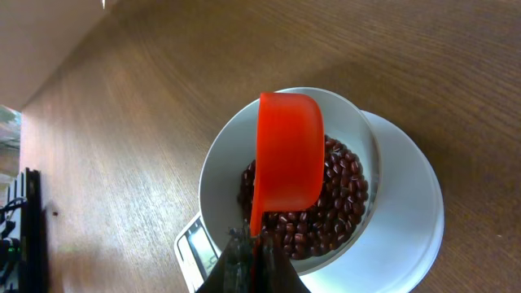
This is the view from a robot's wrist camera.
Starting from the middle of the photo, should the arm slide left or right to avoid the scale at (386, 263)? left
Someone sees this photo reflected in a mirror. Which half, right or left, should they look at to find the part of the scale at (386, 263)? left
